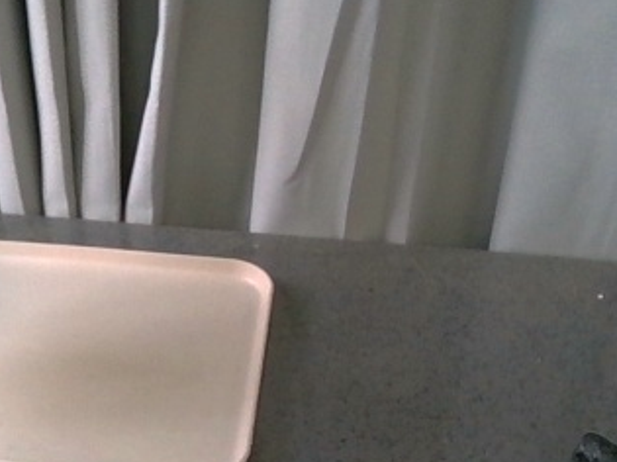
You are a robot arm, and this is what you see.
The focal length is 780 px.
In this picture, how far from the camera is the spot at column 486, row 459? About 44.4 centimeters.
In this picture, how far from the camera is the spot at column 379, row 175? About 61.2 centimeters.
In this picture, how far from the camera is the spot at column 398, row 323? About 55.1 centimeters.
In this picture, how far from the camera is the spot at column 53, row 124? About 60.1 centimeters.
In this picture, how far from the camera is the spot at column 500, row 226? About 63.8 centimeters.
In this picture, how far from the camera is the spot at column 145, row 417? About 44.5 centimeters.
